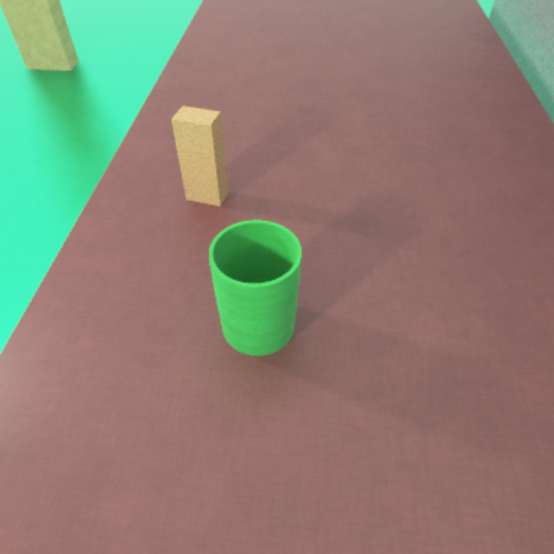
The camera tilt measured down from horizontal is 49°.
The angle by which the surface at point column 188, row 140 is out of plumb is 0°.
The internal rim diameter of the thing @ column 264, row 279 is 7.3 centimetres.
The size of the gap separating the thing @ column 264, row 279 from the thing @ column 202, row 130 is 15.8 centimetres.
